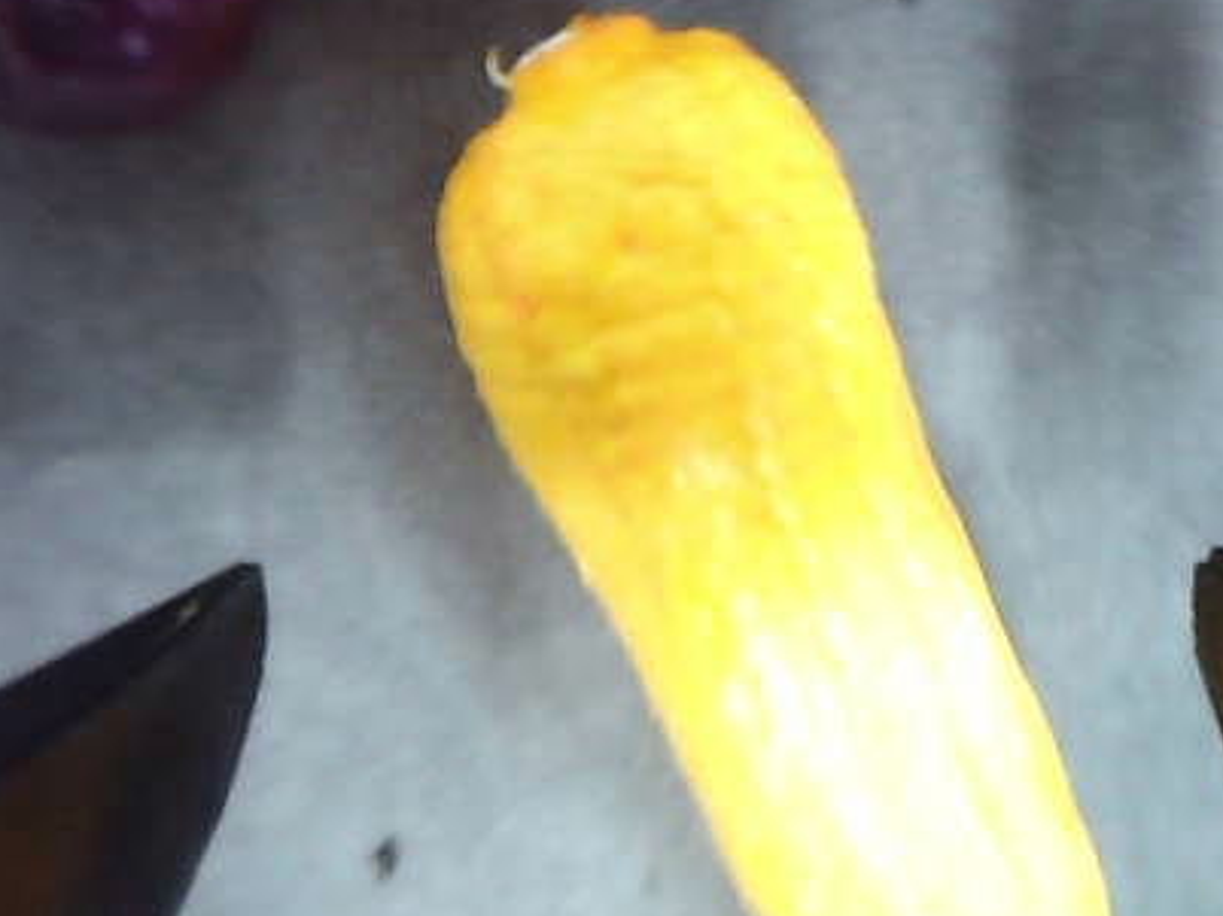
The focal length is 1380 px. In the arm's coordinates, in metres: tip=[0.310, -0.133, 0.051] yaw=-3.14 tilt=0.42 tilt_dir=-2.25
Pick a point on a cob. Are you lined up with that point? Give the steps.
Cob: pixel (743, 537)
Spot straight below the gripper: (717, 587)
Error right in the picture ~ 0.003 m
Error up in the picture ~ 0.005 m
Picture right, in the arm's axes = (cos(yaw), sin(yaw)) = (cos(-3.14), sin(-3.14)) = (-1.000, -0.002)
Picture up, in the arm's axes = (-sin(yaw), cos(yaw)) = (0.002, -1.000)
Move = error right * picture right + error up * picture up = 0.003 * (-1.000, -0.002) + 0.005 * (0.002, -1.000) = (-0.003, -0.005) m
New position = tip + move = (0.310, -0.133) + (-0.003, -0.005) = (0.307, -0.138) m
Distance to move = sqrt((-0.003)**2 + (-0.005)**2) = 0.006 m
Lined up (within 0.02 m)? 0.006 < 0.02, so yes
